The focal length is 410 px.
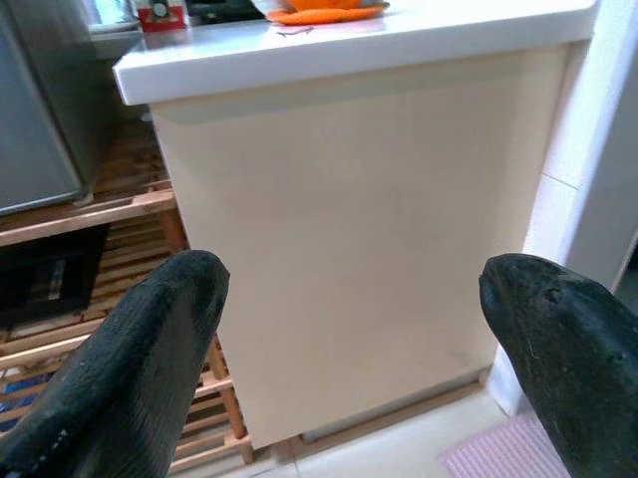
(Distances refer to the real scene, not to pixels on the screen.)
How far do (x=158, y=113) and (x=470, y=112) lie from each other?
378mm

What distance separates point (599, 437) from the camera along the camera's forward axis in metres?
0.065

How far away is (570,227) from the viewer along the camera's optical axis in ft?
1.934

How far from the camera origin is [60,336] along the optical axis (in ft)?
1.868

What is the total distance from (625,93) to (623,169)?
11.7 cm

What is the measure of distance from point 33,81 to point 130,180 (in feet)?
0.550

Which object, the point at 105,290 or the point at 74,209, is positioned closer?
the point at 74,209

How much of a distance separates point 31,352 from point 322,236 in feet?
1.416

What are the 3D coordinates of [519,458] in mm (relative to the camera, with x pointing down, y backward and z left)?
(457, -804, -405)

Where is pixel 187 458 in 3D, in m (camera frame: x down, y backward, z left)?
(0.471, -0.830, 0.271)

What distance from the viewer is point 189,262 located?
3.47 inches

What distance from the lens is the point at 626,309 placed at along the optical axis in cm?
6.8

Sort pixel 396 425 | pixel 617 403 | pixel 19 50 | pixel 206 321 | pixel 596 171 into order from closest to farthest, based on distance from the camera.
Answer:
pixel 617 403, pixel 206 321, pixel 19 50, pixel 596 171, pixel 396 425

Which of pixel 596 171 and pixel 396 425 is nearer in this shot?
pixel 596 171

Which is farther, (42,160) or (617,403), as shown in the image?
(42,160)

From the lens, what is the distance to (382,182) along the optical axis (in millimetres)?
528

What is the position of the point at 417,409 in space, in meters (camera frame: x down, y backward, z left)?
(0.397, -0.894, -0.220)

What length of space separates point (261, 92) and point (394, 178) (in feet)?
0.677

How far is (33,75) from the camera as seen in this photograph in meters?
0.436

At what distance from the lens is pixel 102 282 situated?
2.119 feet

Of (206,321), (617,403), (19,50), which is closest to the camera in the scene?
(617,403)

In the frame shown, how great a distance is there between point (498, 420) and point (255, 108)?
0.825m

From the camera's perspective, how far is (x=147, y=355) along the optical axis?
0.063 meters
